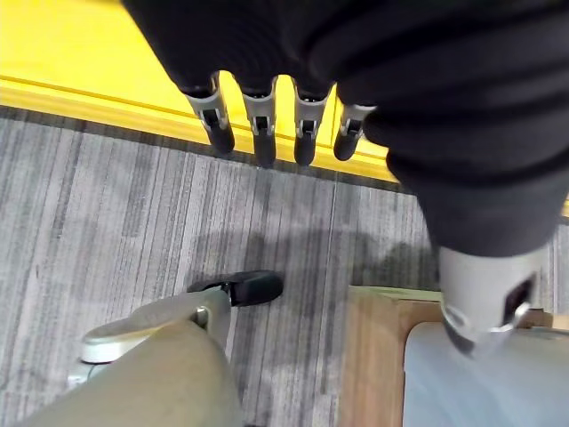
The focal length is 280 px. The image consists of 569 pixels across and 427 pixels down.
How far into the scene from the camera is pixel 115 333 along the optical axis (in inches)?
9.83

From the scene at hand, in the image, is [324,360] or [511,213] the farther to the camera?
[324,360]

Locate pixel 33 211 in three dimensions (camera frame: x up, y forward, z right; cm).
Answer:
(3.5, 54.4, -50.6)

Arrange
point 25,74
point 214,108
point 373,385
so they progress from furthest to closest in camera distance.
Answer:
point 373,385, point 25,74, point 214,108

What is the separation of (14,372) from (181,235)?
0.394 m

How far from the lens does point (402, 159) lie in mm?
73

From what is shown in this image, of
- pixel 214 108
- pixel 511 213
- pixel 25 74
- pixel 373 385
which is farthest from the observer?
pixel 373 385

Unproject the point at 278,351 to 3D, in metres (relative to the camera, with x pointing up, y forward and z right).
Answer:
(-0.266, 0.603, -0.027)

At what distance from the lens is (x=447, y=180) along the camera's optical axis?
6.6 cm

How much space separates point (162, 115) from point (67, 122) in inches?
13.40

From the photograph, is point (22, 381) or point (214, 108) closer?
point (214, 108)

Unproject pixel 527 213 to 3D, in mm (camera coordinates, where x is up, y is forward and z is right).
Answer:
(4, 63, 53)

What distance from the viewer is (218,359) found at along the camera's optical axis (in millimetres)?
210

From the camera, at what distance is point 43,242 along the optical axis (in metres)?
0.542

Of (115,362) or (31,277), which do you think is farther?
(31,277)

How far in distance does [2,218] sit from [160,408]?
0.643 m

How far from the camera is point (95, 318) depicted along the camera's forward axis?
548 mm

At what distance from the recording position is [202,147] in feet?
2.012

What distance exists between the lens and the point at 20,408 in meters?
0.513

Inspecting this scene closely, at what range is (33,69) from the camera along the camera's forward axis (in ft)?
1.153

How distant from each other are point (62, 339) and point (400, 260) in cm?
73.8

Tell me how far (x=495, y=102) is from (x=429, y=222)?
0.137 ft

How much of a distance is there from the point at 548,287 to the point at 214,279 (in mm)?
921
